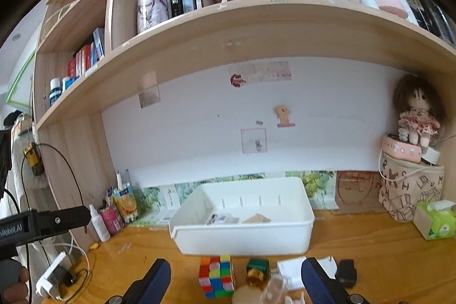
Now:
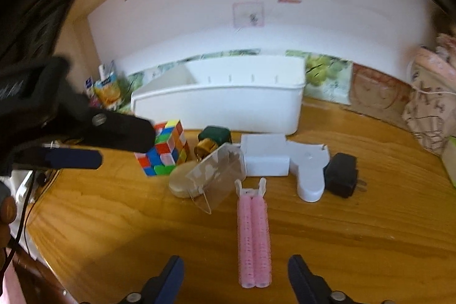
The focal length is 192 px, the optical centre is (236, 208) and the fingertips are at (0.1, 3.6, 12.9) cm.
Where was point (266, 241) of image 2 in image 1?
out of view
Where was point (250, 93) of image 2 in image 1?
[276, 230]
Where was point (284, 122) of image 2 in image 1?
[301, 246]
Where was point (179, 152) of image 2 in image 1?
[234, 280]
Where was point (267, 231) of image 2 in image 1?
out of view
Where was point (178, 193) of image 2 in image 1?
out of view
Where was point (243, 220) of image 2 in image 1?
out of view
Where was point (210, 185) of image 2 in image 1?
[268, 303]
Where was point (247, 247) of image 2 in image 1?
out of view
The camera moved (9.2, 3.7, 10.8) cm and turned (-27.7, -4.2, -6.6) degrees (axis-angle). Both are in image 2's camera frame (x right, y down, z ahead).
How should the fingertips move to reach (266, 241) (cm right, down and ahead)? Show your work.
Same point in image 1: out of view, so can't triangulate
Depth ~ 16.1 cm
Right of the camera = (x - centre x) * depth / focal length = (266 - 236) * 16.1 / 192 = 2.5 cm
Down from the camera = (y - centre y) * depth / focal length = (241 - 208) * 16.1 / 192 = 2.8 cm
From the fingertips = (right, down, depth) - fingertips = (2.5, 2.8, 16.1) - (0.1, 3.6, 12.9) = (2.4, -0.8, 3.2) cm
Is that point where the fingertips would close? no
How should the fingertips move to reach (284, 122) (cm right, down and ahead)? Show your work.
Same point in image 1: (301, 246)
Lens distortion: too large to triangulate
Depth ~ 24.5 cm
Right of the camera ~ 6.7 cm
Down from the camera ~ -12.1 cm
From the fingertips = (right, down, depth) - fingertips = (6.7, -12.1, 24.5) - (0.1, 3.6, 12.9) = (6.6, -15.7, 11.6) cm
Is that point where the fingertips would close? no
